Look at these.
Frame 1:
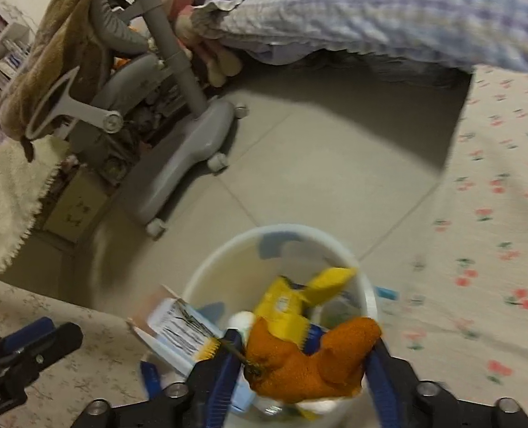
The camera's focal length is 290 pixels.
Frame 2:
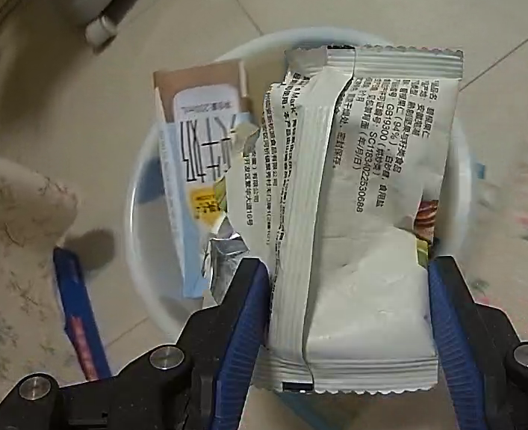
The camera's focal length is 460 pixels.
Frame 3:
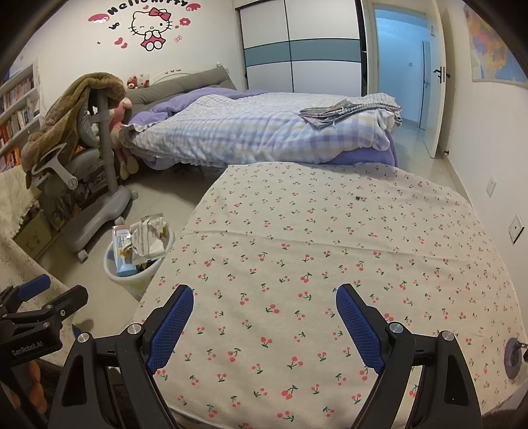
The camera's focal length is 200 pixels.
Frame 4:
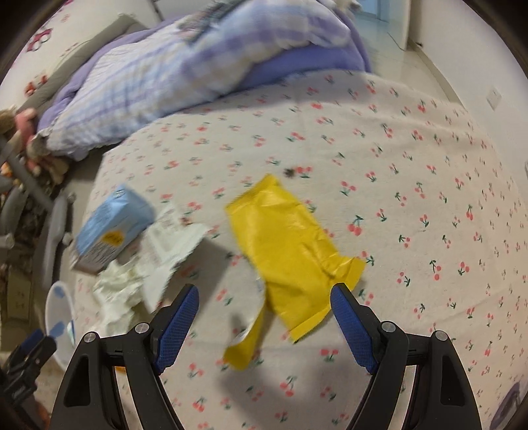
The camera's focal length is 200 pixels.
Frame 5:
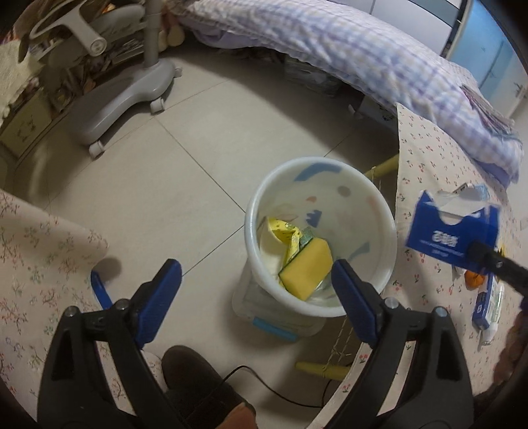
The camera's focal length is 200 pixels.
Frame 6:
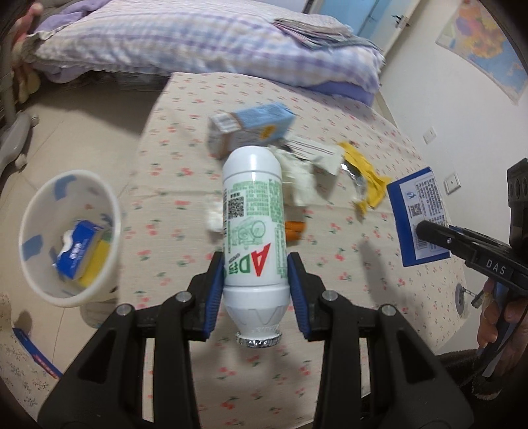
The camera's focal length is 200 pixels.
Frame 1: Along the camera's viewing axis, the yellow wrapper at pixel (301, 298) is 8 inches out.
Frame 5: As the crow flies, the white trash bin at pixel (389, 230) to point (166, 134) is 28 inches.
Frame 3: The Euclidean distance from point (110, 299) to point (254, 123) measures 35 inches.
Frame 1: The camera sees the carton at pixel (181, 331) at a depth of 8 inches.
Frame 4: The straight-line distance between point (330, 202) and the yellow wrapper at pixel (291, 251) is 2 inches.
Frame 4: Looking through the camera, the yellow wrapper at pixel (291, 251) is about 6 inches away.
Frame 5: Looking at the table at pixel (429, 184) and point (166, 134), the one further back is point (166, 134).
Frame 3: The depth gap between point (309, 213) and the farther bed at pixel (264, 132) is 9 inches.
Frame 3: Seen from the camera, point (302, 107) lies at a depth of 31 inches.
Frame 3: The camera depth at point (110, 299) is 24 inches.
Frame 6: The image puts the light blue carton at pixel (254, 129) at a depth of 9 inches.
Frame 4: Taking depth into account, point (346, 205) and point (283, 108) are 6 inches apart.
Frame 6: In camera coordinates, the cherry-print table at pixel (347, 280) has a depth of 9 inches.
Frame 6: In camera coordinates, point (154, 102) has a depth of 28 inches.
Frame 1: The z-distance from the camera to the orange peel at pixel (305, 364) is 4 inches.
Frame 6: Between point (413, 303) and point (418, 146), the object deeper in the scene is point (418, 146).
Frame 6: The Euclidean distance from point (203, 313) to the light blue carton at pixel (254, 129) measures 8 inches.
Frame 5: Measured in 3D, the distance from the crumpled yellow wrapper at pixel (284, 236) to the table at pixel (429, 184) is 10 inches.
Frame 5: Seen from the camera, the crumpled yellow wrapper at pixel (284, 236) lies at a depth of 12 inches.
